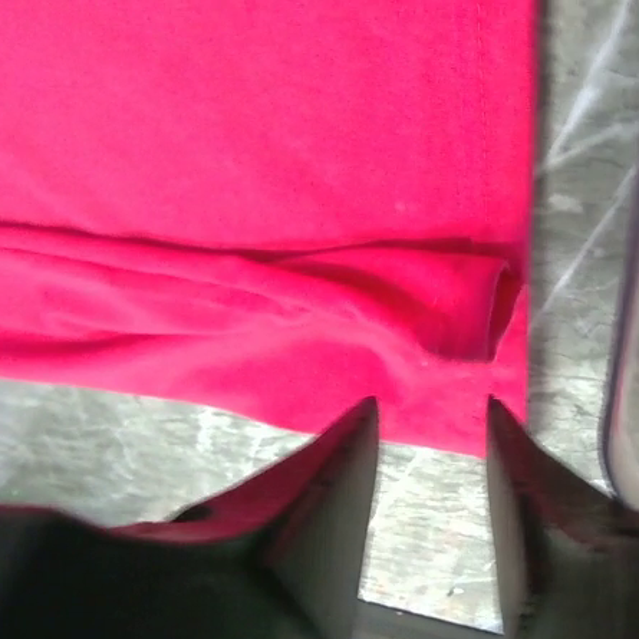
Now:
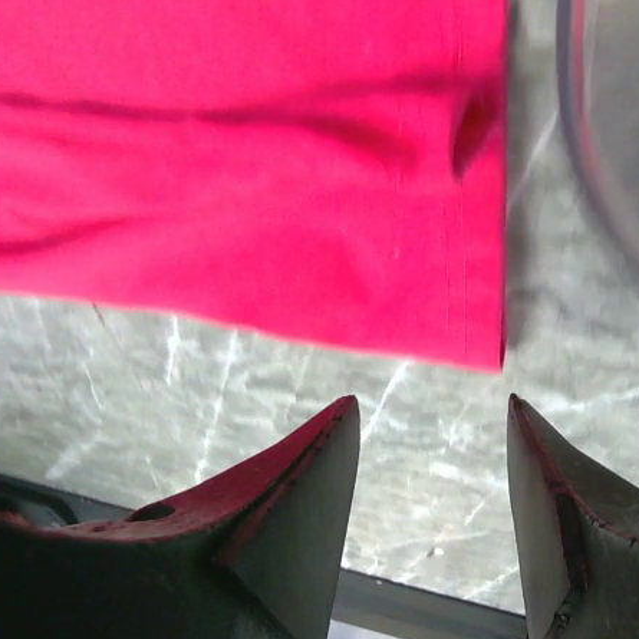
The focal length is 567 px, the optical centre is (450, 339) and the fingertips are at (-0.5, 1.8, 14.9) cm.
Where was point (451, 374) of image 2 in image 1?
[473, 454]
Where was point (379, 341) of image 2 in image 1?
[406, 433]
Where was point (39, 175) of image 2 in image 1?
[86, 296]
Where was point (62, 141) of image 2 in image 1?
[109, 270]
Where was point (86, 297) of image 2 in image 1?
[127, 391]
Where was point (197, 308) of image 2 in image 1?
[234, 405]
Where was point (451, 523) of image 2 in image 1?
[471, 569]
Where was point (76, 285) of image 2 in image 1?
[116, 376]
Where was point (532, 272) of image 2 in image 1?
[550, 380]
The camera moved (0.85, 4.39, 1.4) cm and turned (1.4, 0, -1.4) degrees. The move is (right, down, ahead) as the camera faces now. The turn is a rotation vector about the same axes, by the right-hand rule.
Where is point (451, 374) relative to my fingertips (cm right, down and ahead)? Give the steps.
Same point in image 1: (473, 454)
Lens distortion: small
With the camera's turn undone = (473, 454) rotated by (-1.4, 0, 1.4) degrees = (470, 469)
Disparity in y = 469 - 374 = 95 px
Pixels from centre = 469 - 339 = 130 px
Depth = (focal length × move down - pixels from centre × move ahead) / disparity = (567 × 4.39 - 130 × 1.4) / 95 = (2489.13 - 182) / 95 = 2307.13 / 95 = 24.3 cm
Right of the camera = (x - centre x) × depth / focal length = (451 - 450) × 24.3 / 567 = 0.0 cm
Down from the camera = (y - centre y) × depth / focal length = (374 - 339) × 24.3 / 567 = 1.5 cm
From the fingertips = (right, down, depth) - fingertips = (0.0, 1.5, 24.3) - (-0.5, 1.8, 14.9) = (0.5, -0.3, 9.4) cm
Would closing now pinch that exact spot? no
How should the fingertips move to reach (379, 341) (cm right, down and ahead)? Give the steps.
Same point in image 1: (406, 433)
Lens distortion: small
With the camera's turn undone = (406, 433) rotated by (-1.4, 0, 1.4) degrees = (403, 446)
Disparity in y = 446 - 341 = 105 px
Pixels from centre = 446 - 339 = 107 px
Depth = (focal length × move down - pixels from centre × move ahead) / disparity = (567 × 4.39 - 107 × 1.4) / 105 = (2489.13 - 149.8) / 105 = 2339.33 / 105 = 22.3 cm
Right of the camera = (x - centre x) × depth / focal length = (379 - 450) × 22.3 / 567 = -2.8 cm
Down from the camera = (y - centre y) × depth / focal length = (341 - 339) × 22.3 / 567 = 0.1 cm
From the fingertips = (right, down, depth) - fingertips = (-2.8, 0.1, 22.3) - (-0.5, 1.8, 14.9) = (-2.3, -1.7, 7.4) cm
Would closing now pinch that exact spot? no
